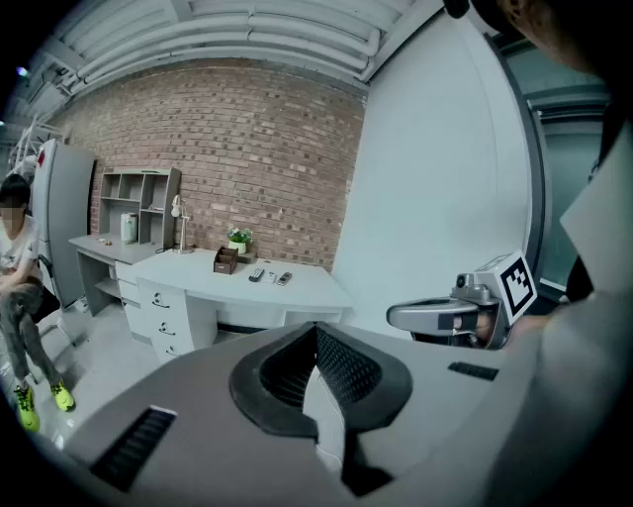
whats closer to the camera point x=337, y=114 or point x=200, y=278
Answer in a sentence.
The nearer one is point x=200, y=278.
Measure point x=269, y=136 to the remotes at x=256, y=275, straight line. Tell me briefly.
Roughly 105.2 cm.
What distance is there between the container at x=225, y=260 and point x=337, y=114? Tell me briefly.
Roughly 147.9 cm in a straight line.
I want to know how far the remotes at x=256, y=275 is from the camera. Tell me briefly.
Maybe 78.4 cm.
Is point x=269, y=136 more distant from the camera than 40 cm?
yes
